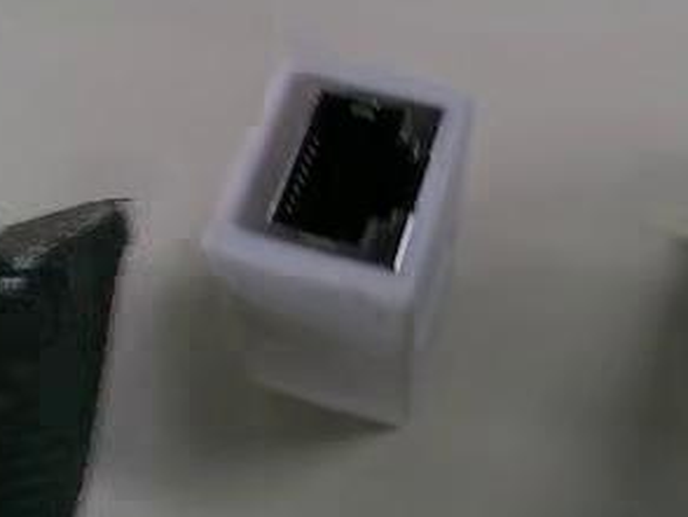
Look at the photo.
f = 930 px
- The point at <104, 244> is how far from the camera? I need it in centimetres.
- about 8.9 cm
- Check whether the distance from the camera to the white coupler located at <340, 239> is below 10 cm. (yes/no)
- yes
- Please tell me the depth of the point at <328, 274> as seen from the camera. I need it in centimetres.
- about 8.0 cm
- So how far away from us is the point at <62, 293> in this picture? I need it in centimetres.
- about 8.0 cm
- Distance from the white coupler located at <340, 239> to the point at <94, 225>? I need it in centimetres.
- about 2.3 cm
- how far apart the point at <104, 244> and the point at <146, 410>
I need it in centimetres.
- about 1.9 cm
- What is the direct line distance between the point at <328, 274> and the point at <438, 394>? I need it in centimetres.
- about 2.5 cm
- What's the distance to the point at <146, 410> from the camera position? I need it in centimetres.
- about 9.7 cm
